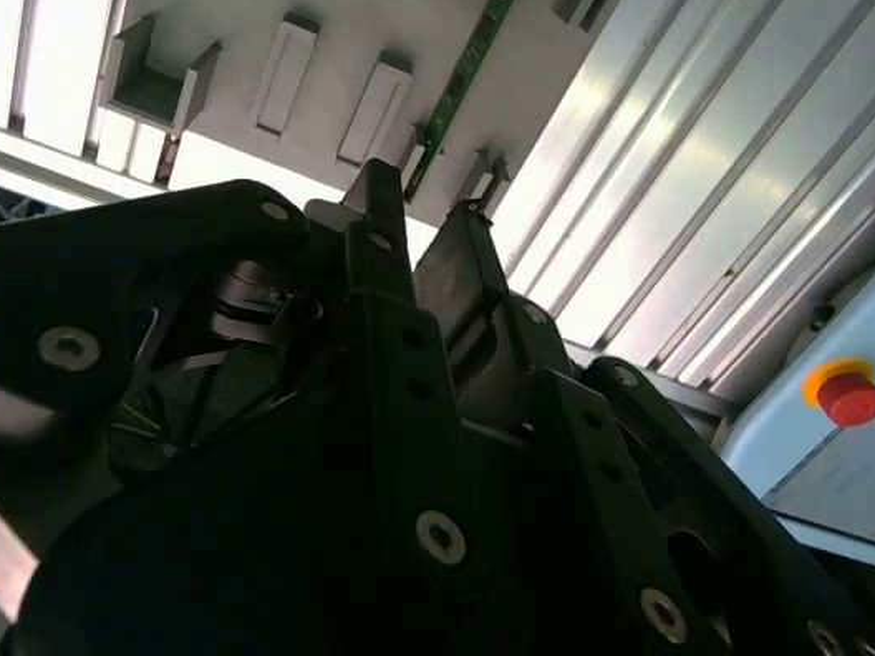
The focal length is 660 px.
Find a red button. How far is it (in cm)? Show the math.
Position in the image: (849, 398)
Opposite edges: (830, 419), (869, 380)
Size in the image = sqrt((869 - 830)**2 + (419 - 380)**2) = 55 px
Physical size ~ 2.8 cm
Distance = focal length * physical size / size in the image = 660 * 2.8 / 55 = 33.6 cm
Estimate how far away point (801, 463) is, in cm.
40.0
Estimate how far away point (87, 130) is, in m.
0.346
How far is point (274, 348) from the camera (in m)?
0.108
